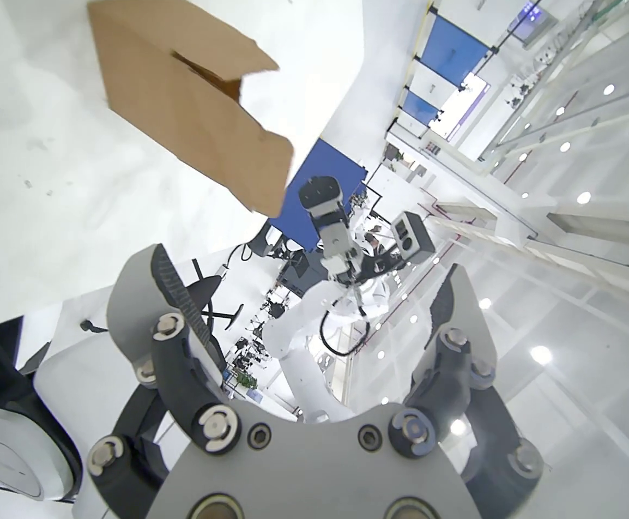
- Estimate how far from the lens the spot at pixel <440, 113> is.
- 5.258 meters
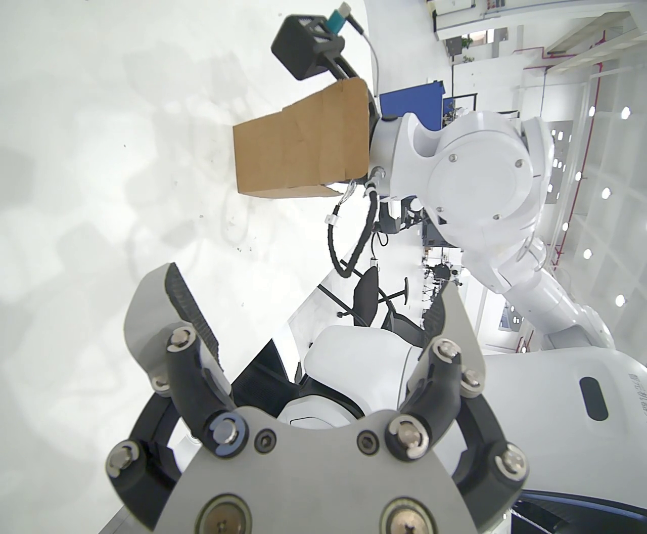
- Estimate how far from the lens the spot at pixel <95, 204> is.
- 0.182 meters
